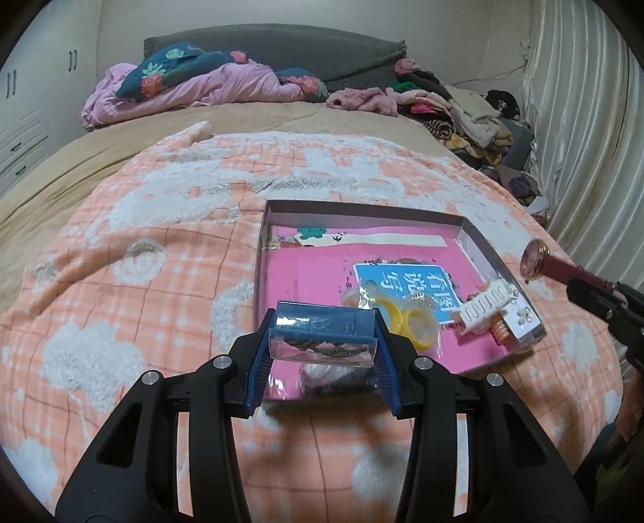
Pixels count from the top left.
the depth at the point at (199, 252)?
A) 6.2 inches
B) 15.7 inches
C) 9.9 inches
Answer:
C)
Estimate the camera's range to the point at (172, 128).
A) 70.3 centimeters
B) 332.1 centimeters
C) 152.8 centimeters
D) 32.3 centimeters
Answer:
A)
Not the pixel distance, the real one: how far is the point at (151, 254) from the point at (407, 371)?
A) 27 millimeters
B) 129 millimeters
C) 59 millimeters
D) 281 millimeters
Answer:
D)
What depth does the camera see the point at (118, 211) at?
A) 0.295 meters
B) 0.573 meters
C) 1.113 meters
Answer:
A)
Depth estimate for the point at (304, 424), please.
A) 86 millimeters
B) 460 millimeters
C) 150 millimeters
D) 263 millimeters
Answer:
C)
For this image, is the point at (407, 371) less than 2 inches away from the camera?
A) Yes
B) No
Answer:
B)
